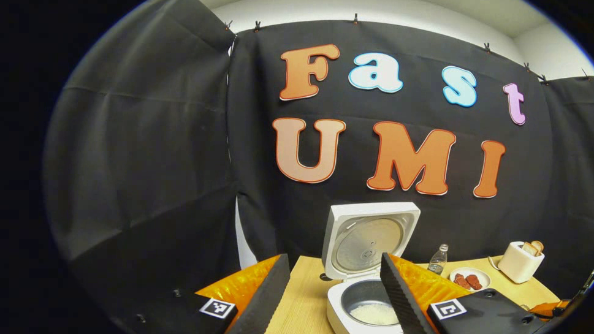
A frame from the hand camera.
### Length of the straight line joining the surface at 371,211 and the surface at 270,145? Round it.
Approx. 0.66m

### Distance between the surface at 472,72 and the surface at 210,79 please
Round it.
Approx. 1.24m

### which is deeper the surface at 371,211 or the surface at 210,79
The surface at 210,79

### What's the depth of the surface at 371,241 in this frame? Round it.
Approx. 0.38m

### How far does the camera sit from the surface at 244,247? Round it.
Approx. 1.00m

### What's the straight distance from the surface at 371,241 over to the surface at 244,247? Round it.
Approx. 0.84m

### How far off is the surface at 270,145 from whoever took this picture? Round it.
Approx. 0.91m

